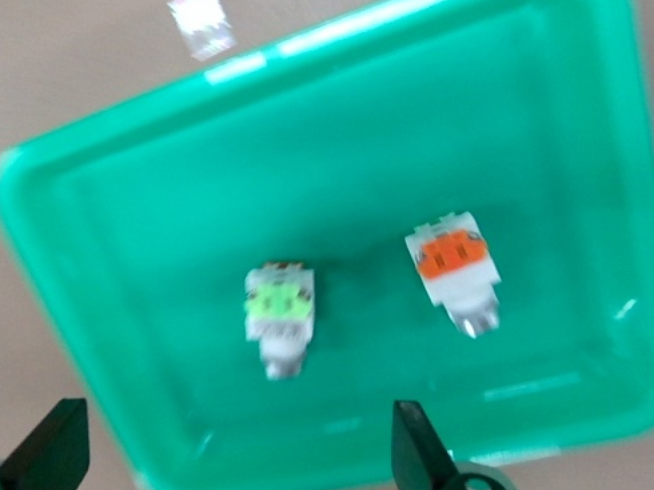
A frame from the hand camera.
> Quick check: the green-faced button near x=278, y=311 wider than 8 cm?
no
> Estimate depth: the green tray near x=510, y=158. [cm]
roughly 27.4 cm
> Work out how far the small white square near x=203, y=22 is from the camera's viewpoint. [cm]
roughly 27.1 cm
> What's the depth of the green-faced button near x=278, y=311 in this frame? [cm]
roughly 28.2 cm
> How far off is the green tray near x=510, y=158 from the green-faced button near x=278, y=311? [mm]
roughly 149 mm
